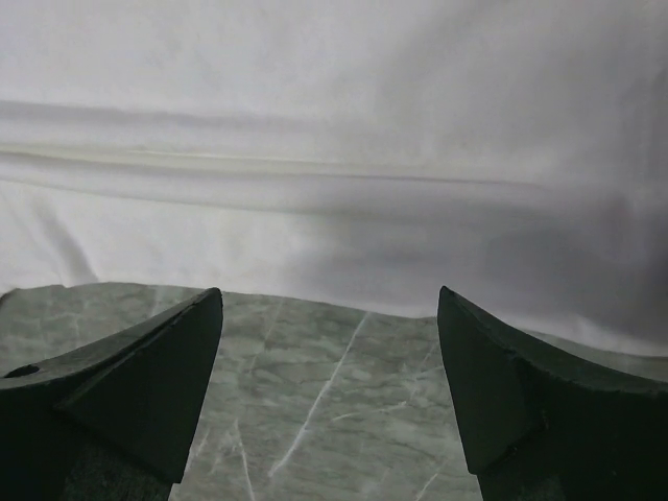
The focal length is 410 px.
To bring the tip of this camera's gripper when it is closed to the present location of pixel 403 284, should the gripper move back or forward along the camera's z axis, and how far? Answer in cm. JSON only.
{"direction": "forward", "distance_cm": 3.1}

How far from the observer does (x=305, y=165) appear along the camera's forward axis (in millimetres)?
171

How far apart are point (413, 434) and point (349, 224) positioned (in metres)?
0.120

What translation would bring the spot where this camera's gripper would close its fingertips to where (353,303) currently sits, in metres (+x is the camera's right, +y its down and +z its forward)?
(0.010, 0.007, 0.043)

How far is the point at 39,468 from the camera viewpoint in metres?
0.064

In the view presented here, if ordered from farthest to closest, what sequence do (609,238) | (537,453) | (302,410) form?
(302,410), (609,238), (537,453)

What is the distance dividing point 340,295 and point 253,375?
0.079 meters

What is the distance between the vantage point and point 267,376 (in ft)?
0.746

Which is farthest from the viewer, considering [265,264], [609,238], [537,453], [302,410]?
[302,410]

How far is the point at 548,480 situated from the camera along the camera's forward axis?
0.071m

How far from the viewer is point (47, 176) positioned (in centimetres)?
21.4

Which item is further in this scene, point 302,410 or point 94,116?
point 302,410

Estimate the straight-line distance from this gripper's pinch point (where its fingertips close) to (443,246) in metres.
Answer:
0.054

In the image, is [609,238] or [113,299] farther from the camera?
[113,299]

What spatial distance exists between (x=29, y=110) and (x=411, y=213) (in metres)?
0.193

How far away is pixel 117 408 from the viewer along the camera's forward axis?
0.081 meters

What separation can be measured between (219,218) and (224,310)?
0.052 m

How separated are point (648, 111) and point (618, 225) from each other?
4.0 cm

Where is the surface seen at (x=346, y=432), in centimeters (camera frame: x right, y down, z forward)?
(0.2, 10.3, 22.8)

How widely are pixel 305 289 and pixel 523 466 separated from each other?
5.20 inches

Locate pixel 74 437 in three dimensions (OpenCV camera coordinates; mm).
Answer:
(-45, 32, 68)

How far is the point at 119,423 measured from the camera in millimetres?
82

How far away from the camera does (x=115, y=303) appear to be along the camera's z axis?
0.784 feet

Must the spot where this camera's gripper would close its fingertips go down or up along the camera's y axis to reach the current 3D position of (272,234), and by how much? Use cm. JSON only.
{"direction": "up", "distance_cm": 2.5}

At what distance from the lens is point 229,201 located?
189 millimetres

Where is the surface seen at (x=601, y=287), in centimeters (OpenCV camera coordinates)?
(10.0, 1.5, 15.7)

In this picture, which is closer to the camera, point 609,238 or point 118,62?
point 609,238
